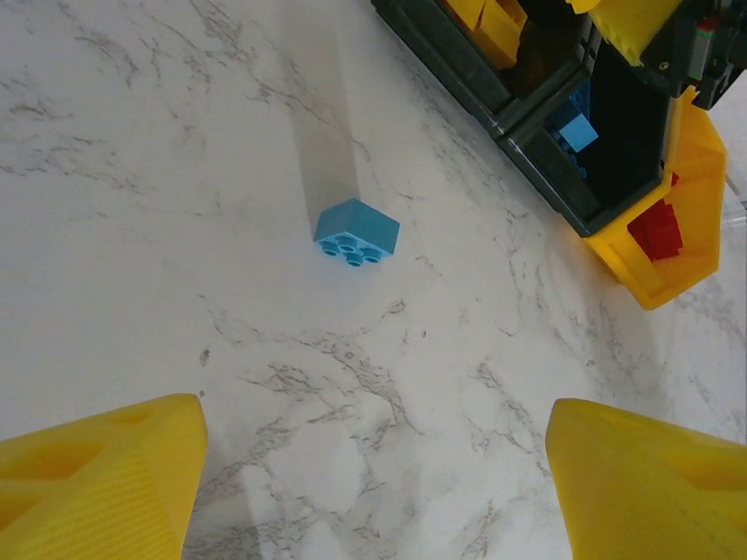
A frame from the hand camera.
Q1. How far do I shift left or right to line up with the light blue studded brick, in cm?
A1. left 1.1 centimetres

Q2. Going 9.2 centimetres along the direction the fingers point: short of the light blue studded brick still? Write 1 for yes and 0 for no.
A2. 1

